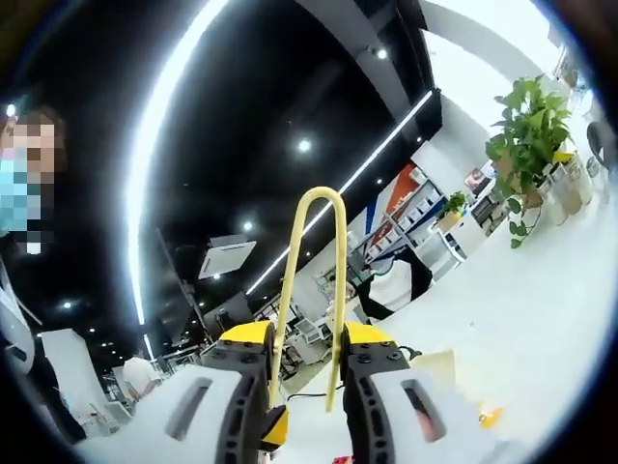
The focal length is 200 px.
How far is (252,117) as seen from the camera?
1.951 m

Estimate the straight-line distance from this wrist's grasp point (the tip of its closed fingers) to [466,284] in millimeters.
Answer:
691

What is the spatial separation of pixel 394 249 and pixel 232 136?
13.676ft

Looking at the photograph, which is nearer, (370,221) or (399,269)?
(399,269)

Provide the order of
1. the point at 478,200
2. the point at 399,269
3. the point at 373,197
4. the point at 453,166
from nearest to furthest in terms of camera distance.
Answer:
the point at 399,269
the point at 478,200
the point at 453,166
the point at 373,197

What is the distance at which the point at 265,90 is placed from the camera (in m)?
1.741

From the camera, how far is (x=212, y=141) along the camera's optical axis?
1.920m

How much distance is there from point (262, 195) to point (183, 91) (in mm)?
1971

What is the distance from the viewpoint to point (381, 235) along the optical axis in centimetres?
481.2

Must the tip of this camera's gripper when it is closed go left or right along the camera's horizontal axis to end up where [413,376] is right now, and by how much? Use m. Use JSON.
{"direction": "right", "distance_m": 0.025}

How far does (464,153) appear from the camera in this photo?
133.78 inches

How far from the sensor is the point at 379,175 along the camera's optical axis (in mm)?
4454

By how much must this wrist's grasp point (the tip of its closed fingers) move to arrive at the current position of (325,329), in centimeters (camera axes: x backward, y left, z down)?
(-340.5, -35.1, 181.9)

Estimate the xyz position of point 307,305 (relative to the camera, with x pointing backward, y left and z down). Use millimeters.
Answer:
(-5775, -20, 2247)

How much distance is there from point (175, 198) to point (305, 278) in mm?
4552

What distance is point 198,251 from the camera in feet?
10.224

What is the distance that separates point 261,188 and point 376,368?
119.48 inches

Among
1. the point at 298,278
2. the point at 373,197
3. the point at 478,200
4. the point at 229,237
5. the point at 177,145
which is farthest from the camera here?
the point at 298,278

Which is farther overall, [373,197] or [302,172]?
[373,197]

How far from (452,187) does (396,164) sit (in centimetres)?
146.9

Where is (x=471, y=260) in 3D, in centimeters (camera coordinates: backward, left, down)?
(-66.7, -72.4, 13.1)

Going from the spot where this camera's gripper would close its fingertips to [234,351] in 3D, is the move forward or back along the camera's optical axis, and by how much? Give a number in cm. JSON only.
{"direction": "back", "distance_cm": 5.9}

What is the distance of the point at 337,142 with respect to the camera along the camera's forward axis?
297.3cm

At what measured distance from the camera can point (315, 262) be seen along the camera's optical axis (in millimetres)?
5917

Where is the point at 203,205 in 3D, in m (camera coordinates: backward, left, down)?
(-2.538, 1.433, -0.349)

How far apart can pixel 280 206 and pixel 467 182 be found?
307.3 centimetres
